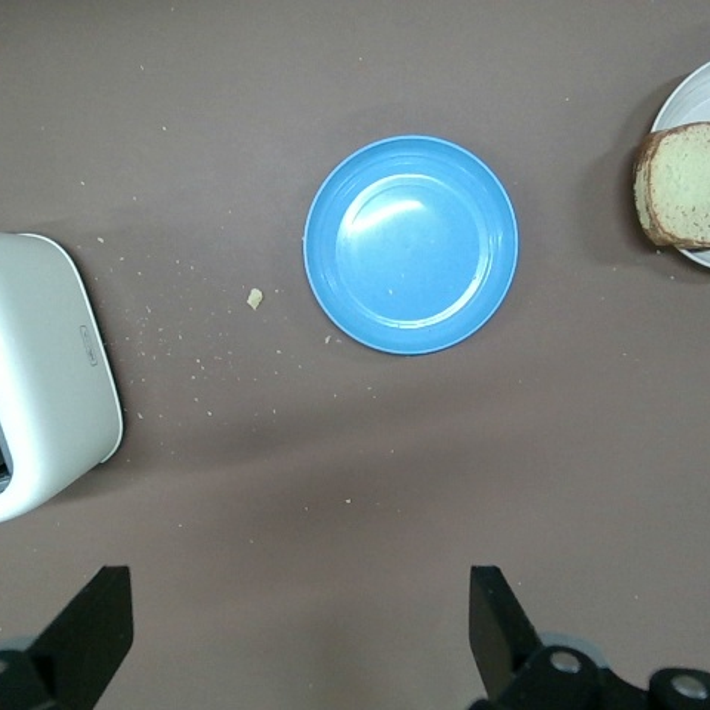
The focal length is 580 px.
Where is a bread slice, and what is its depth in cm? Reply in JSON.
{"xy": [704, 176], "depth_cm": 50.8}
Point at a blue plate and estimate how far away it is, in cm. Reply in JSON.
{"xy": [411, 230], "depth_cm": 53.9}
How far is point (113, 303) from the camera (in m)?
0.557
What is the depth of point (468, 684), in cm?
62.0
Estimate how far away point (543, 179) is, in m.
0.543
